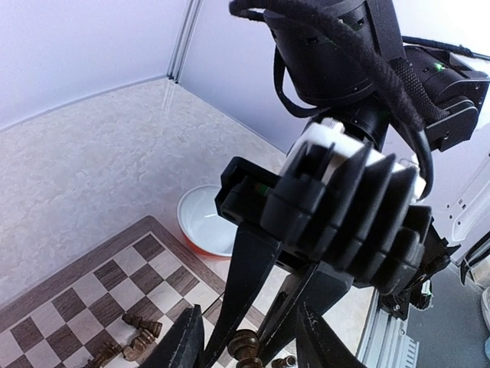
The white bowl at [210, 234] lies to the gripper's left.
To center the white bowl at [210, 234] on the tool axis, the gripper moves 51 mm to the left and 142 mm down.
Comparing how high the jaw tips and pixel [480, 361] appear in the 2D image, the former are higher.
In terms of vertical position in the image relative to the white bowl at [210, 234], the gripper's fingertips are further down.
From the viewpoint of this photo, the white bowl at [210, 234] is 377 mm away.
